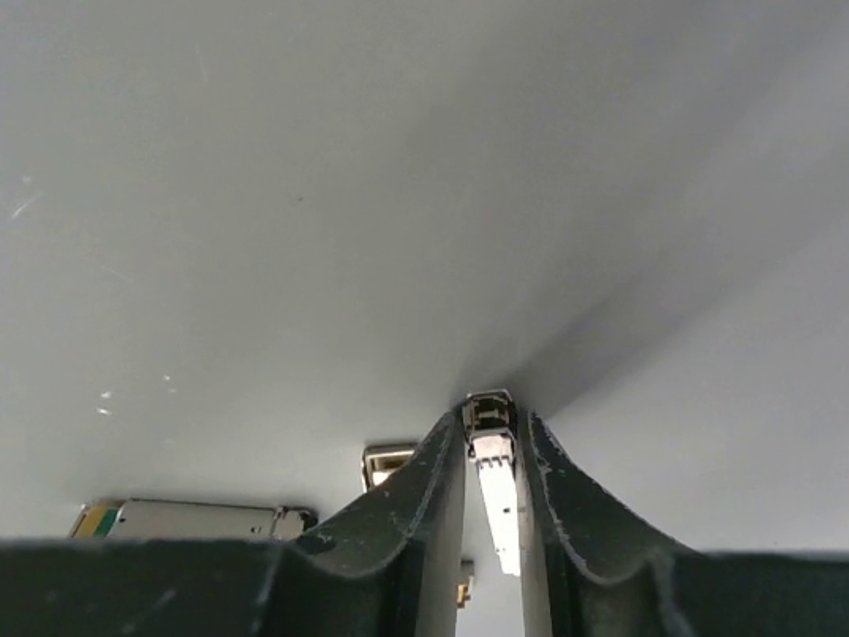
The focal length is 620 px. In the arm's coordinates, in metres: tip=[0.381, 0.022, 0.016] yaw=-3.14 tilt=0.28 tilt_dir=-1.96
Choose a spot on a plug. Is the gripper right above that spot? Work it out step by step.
Plug: at (497, 478)
Spot straight below the gripper: (490, 424)
Offset right in the image ~ 0.000 m
Offset up in the image ~ -0.008 m
Image right, in the arm's axes = (cos(yaw), sin(yaw)) = (cos(-3.14), sin(-3.14)) = (-1.000, -0.002)
Image up, in the arm's axes = (-sin(yaw), cos(yaw)) = (0.002, -1.000)
Move = offset right * image right + offset up * image up = 0.000 * (-1.000, -0.002) + (-0.008) * (0.002, -1.000) = (0.000, 0.008) m
New position = tip + move = (0.381, 0.022) + (0.000, 0.008) = (0.381, 0.030) m
Distance to move = sqrt(0.000**2 + 0.008**2) = 0.008 m
Lined up (within 0.02 m)? 0.008 < 0.02, so yes
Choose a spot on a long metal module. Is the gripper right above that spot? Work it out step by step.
Long metal module: at (192, 517)
Spot straight below the gripper: (490, 424)
Offset right in the image ~ -0.077 m
Offset up in the image ~ -0.027 m
Image right, in the arm's axes = (cos(yaw), sin(yaw)) = (cos(-3.14), sin(-3.14)) = (-1.000, -0.002)
Image up, in the arm's axes = (-sin(yaw), cos(yaw)) = (0.002, -1.000)
Move = offset right * image right + offset up * image up = -0.077 * (-1.000, -0.002) + (-0.027) * (0.002, -1.000) = (0.077, 0.027) m
New position = tip + move = (0.381, 0.022) + (0.077, 0.027) = (0.458, 0.049) m
Distance to move = sqrt(0.077**2 + 0.027**2) = 0.082 m
Lined up (within 0.02 m)? 0.082 >= 0.02, so no
